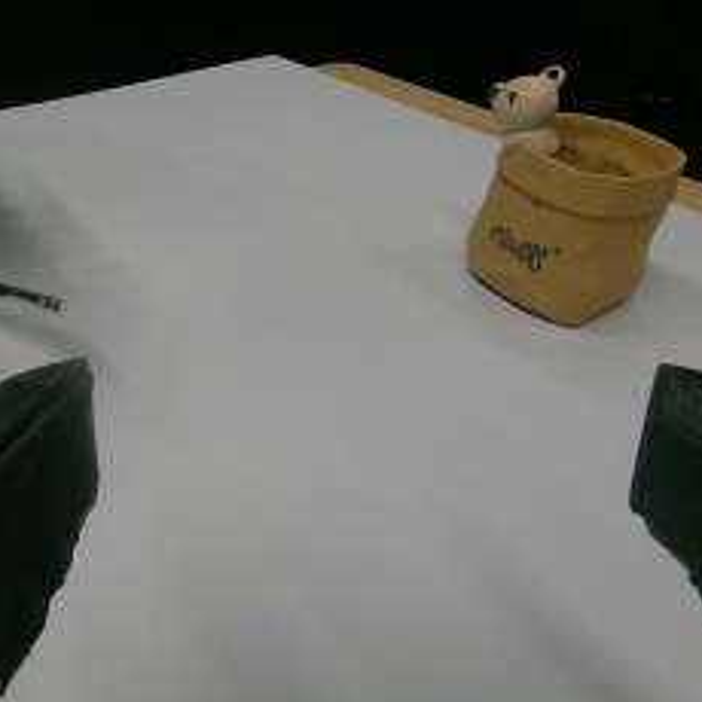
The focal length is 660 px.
Would the pouch have to move rightward in the picture to reach its centre?
[A] yes
[B] no
B
If you counted objects on each side of the photo's vertical midline, which side's count, right or left, would include the pouch?
[A] right
[B] left
A
